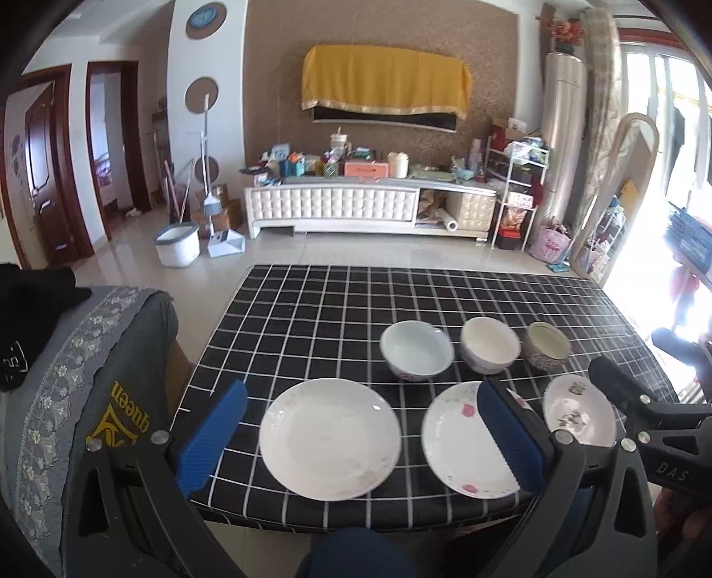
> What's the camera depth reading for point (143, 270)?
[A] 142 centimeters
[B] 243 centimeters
[A] 142 centimeters
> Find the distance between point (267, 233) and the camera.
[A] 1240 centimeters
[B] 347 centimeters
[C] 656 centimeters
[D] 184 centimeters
[D] 184 centimeters
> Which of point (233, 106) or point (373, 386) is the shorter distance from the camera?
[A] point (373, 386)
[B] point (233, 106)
[A] point (373, 386)
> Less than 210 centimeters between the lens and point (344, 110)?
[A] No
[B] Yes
[B] Yes
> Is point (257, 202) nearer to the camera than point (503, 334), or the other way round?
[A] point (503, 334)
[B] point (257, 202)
[A] point (503, 334)
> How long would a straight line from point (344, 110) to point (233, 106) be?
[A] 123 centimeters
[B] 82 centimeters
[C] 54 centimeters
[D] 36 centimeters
[B] 82 centimeters
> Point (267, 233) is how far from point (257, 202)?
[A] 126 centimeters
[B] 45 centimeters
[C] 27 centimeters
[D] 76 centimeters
[C] 27 centimeters
